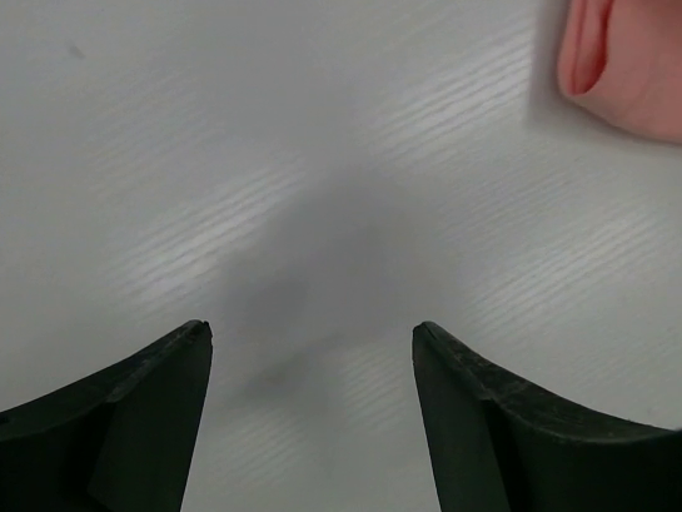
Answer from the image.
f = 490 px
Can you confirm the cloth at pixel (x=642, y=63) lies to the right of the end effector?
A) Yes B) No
A
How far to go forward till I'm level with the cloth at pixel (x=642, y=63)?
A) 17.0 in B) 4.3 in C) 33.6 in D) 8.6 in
B
